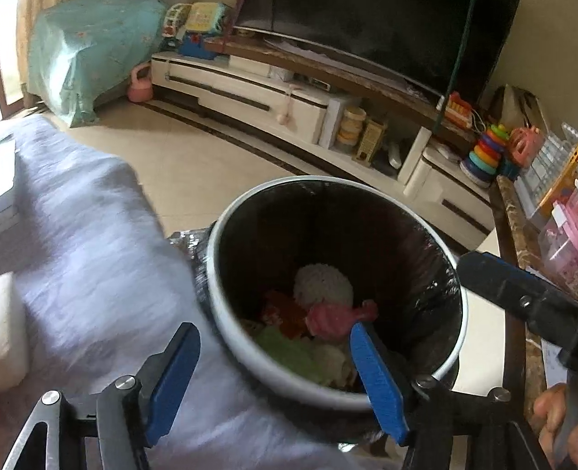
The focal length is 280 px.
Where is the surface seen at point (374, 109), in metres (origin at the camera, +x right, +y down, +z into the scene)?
(0.364, -0.536, 1.080)

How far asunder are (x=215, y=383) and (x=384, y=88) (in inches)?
43.17

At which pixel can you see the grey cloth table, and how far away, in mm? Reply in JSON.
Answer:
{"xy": [89, 261], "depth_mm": 157}

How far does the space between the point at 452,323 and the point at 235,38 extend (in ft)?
4.702

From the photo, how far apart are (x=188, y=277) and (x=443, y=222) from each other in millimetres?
1062

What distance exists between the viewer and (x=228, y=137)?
127.2 cm

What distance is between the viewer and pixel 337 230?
0.260 metres

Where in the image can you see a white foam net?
(324,284)

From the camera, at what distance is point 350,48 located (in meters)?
0.993

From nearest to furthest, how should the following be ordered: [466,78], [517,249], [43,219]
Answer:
1. [43,219]
2. [517,249]
3. [466,78]

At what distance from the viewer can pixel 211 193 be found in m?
0.990

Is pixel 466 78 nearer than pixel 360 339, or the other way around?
pixel 360 339

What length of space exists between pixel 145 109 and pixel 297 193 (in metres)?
1.599

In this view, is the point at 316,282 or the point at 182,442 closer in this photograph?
the point at 182,442

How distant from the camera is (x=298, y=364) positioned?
0.216 meters

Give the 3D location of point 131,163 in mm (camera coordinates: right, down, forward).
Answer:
(-662, -313, 1040)

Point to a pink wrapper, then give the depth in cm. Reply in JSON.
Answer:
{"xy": [335, 320], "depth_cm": 25.2}

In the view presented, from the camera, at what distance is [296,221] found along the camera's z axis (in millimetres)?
249

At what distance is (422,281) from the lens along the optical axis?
0.749 ft

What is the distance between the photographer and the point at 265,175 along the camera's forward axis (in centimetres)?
111.6
